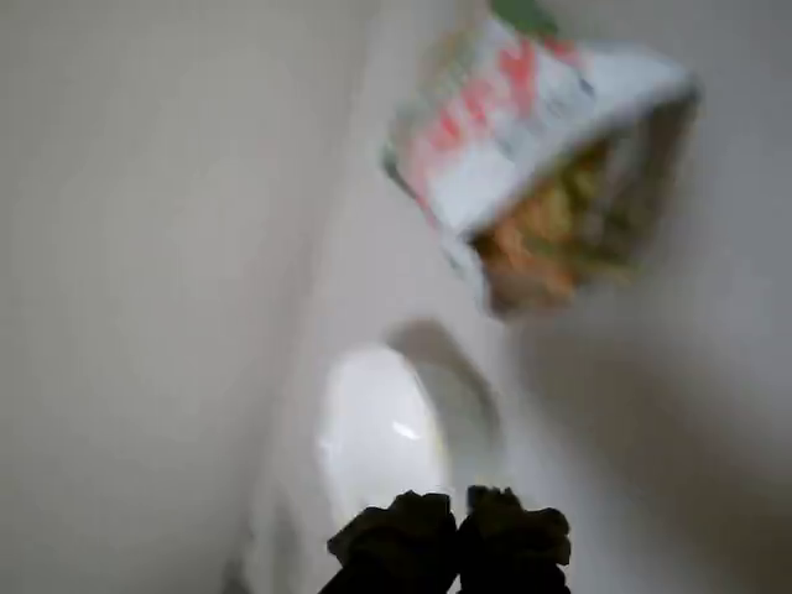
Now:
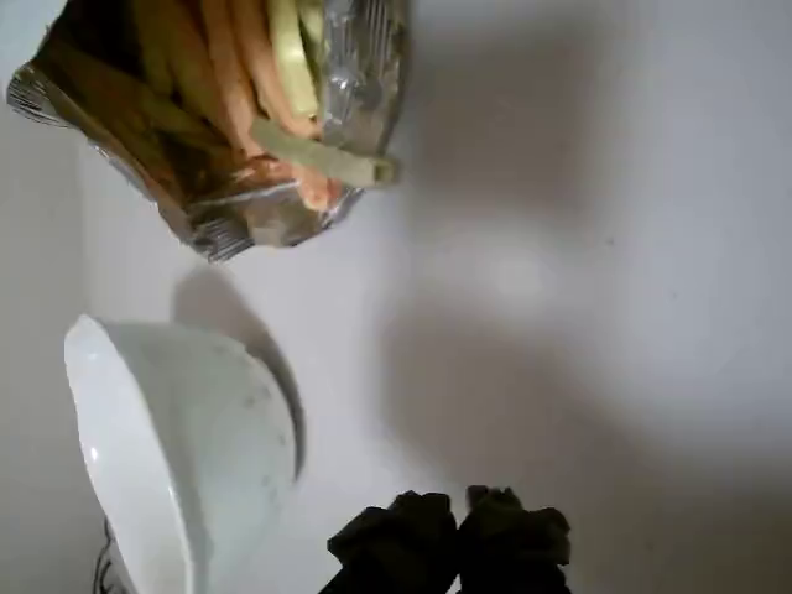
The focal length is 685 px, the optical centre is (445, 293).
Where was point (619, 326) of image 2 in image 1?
out of view
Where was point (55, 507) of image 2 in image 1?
[227, 521]
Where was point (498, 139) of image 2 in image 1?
[755, 230]
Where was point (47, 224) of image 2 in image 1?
[271, 255]
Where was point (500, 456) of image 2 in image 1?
[727, 468]
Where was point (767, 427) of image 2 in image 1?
out of view
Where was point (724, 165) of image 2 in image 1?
out of view
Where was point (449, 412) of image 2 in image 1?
[692, 434]
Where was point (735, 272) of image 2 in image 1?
out of view
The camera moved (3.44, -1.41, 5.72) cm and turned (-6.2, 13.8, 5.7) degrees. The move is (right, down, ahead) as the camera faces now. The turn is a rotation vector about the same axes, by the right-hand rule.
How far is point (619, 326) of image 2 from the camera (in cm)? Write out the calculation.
In image 1: out of view, so can't triangulate
Depth ≈ 14.2 cm
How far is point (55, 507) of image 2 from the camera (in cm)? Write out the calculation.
In image 1: (227, 521)
Lens distortion: too large to triangulate
Depth ≈ 52.3 cm
